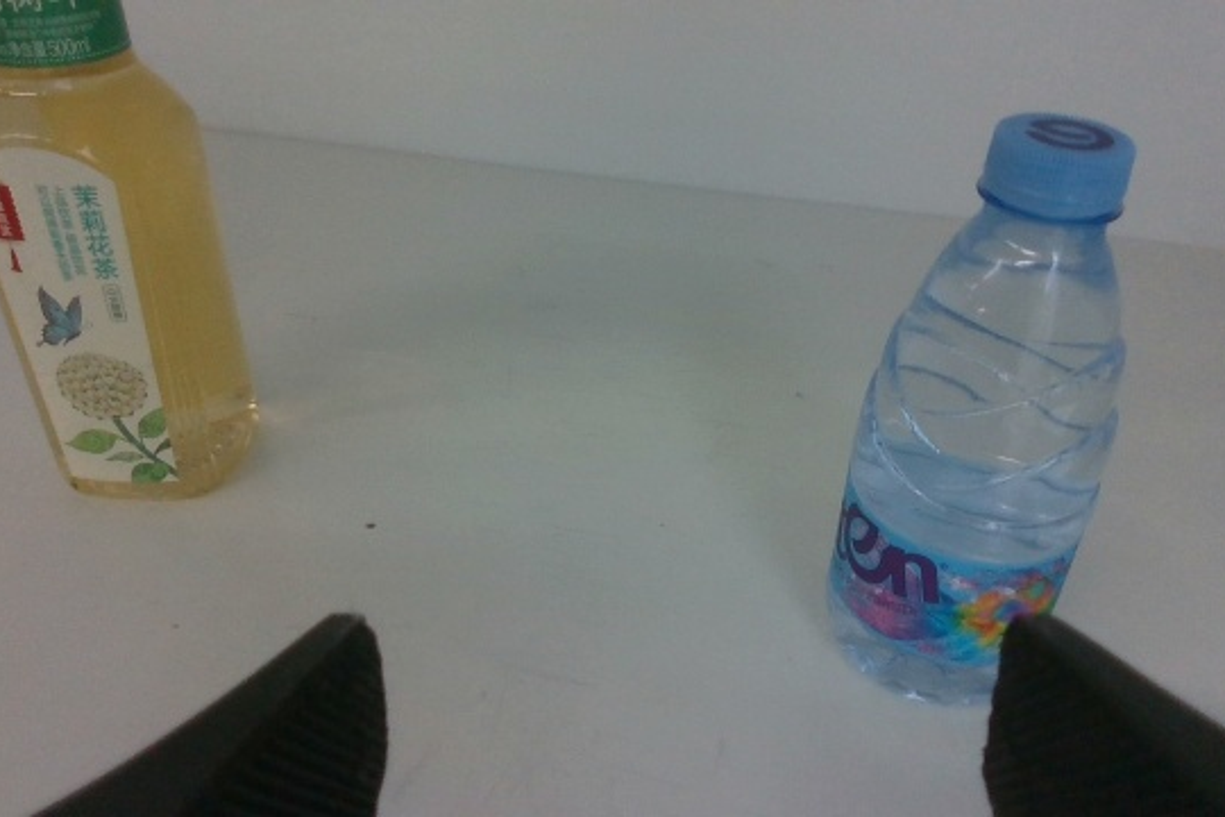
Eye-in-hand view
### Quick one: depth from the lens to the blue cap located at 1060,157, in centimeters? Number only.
21.0

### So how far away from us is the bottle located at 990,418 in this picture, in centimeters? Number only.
24.1

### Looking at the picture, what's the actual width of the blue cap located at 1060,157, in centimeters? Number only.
2.8

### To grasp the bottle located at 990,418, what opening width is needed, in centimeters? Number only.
6.0

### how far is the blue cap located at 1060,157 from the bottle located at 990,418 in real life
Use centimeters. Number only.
6.2

